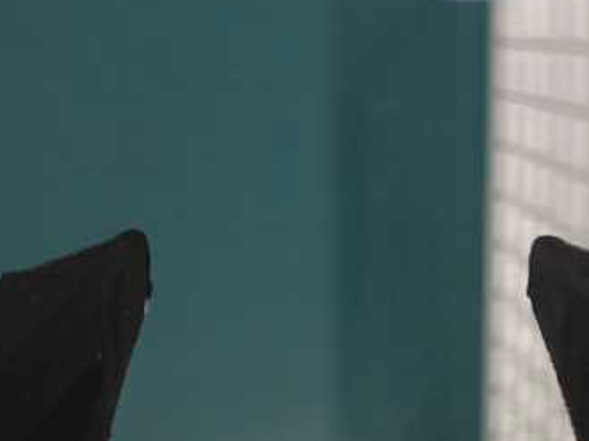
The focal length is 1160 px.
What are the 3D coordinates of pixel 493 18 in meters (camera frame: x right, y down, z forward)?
(0.063, -0.064, 0.364)

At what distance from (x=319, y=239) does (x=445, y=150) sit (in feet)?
0.162

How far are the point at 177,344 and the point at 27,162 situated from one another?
7.3cm

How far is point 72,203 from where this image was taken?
1.165ft

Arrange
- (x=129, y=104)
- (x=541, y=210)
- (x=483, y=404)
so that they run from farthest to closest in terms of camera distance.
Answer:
(x=483, y=404)
(x=129, y=104)
(x=541, y=210)

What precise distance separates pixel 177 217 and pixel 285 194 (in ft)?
0.114

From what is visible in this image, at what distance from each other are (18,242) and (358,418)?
4.85 inches

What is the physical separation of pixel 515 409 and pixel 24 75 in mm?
180

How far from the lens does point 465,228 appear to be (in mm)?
375

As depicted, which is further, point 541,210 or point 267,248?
point 267,248

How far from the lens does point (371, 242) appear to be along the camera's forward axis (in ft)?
1.217

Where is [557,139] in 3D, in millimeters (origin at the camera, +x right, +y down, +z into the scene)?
(69, -21, 303)

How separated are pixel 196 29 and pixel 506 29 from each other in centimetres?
9.5

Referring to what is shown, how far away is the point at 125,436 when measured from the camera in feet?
1.213

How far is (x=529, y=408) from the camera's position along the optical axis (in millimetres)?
337

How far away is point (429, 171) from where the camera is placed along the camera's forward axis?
0.370 metres

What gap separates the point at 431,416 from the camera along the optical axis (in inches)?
15.13

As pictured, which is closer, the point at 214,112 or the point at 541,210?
the point at 541,210

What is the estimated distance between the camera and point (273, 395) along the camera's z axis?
1.230 feet

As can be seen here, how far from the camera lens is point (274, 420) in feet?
1.235

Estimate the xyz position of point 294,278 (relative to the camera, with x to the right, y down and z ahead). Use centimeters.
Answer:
(0.0, 1.8, 36.9)

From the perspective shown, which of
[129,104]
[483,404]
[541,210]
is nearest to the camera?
[541,210]
